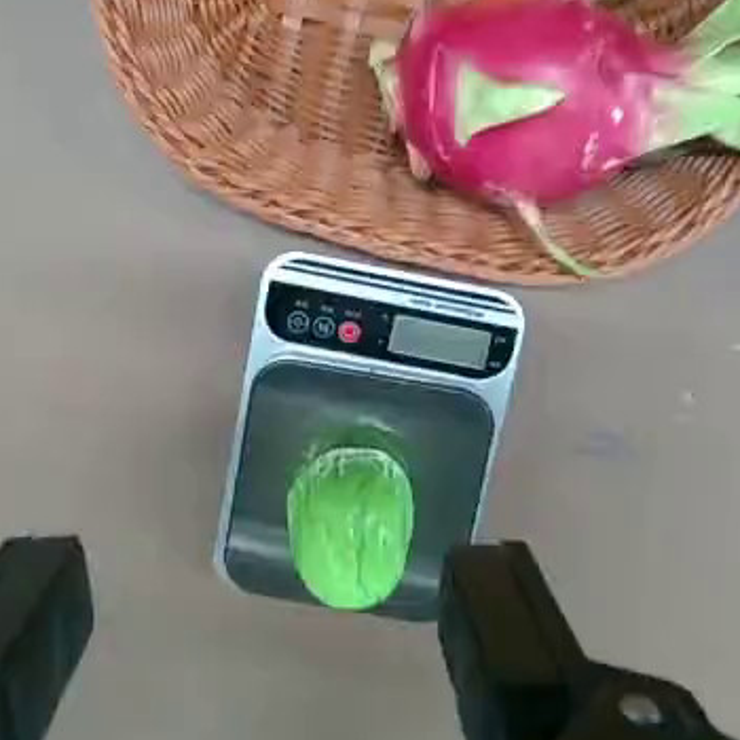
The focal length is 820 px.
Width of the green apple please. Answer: 2.5 inches
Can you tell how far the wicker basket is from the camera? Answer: 17.4 inches
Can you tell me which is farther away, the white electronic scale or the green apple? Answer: the white electronic scale
